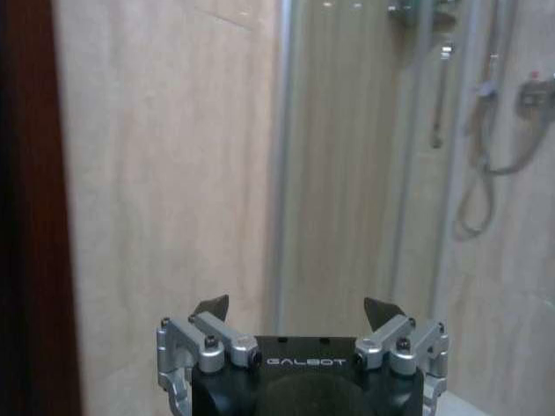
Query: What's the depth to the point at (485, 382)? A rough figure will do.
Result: approximately 124 cm
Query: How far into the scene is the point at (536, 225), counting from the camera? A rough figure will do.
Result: approximately 110 cm
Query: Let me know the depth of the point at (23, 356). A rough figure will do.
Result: approximately 46 cm
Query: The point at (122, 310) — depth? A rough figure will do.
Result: approximately 66 cm
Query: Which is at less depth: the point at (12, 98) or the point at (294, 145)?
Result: the point at (12, 98)
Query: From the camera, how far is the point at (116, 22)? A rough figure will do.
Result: approximately 58 cm
